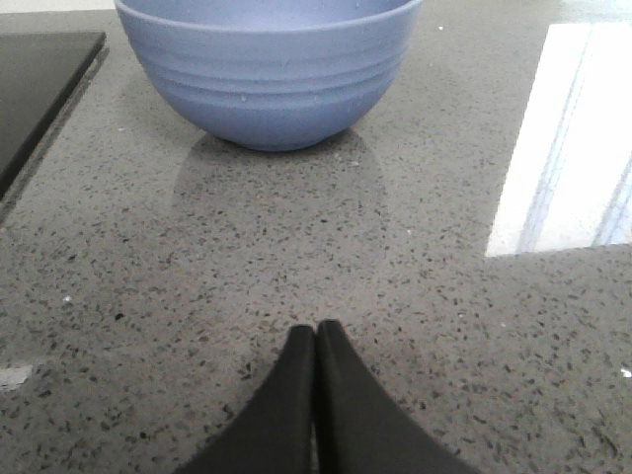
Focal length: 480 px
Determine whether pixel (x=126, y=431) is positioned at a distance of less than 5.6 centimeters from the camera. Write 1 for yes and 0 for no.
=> 0
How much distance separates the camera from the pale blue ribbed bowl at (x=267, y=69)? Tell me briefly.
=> 19.5 centimeters or so.
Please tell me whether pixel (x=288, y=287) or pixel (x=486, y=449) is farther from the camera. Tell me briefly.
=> Pixel (x=288, y=287) sits farther back.
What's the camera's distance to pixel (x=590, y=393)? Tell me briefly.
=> I'd say 14.5 centimeters.
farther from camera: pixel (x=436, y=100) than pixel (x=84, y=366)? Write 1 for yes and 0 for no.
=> 1
